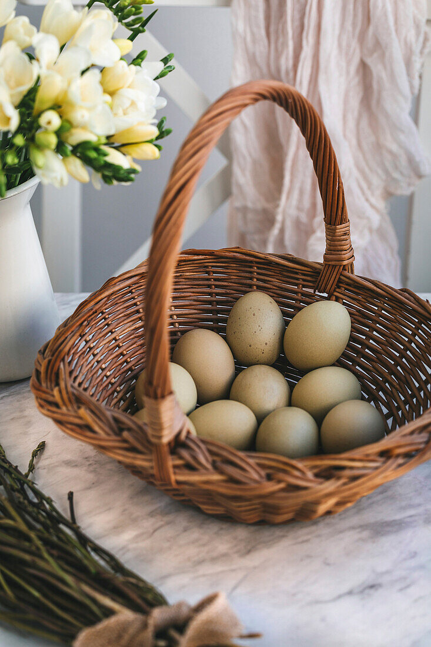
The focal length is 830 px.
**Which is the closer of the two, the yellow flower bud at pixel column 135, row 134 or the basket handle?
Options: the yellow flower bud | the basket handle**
the basket handle

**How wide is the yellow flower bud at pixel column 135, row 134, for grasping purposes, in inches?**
0.5 inches

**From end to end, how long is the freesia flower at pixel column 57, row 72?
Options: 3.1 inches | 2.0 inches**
2.0 inches

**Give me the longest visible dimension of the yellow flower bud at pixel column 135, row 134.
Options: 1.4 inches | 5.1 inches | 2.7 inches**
1.4 inches

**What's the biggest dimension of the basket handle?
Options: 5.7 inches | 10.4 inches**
10.4 inches

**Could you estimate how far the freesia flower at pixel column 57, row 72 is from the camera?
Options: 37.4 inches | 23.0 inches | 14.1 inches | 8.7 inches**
23.0 inches

